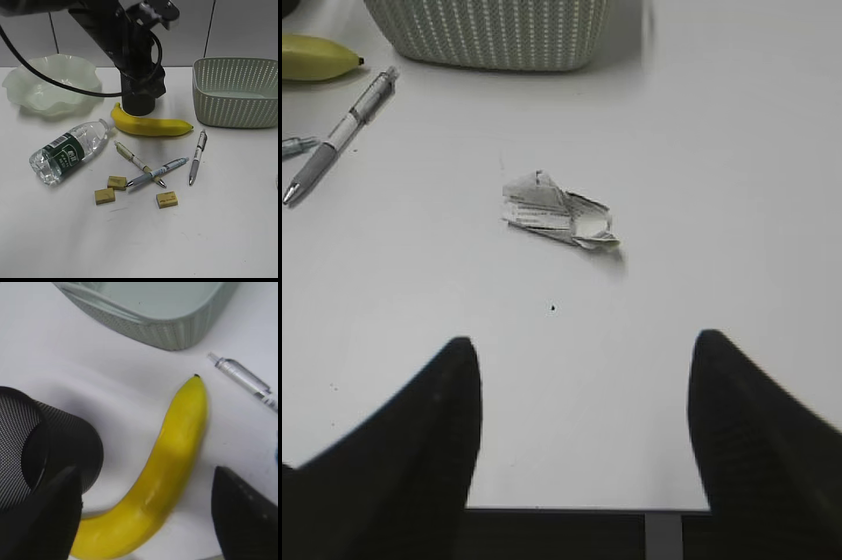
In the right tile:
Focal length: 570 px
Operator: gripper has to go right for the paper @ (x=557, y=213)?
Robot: nope
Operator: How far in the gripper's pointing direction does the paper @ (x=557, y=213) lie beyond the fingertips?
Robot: 0.26 metres along the approach axis.
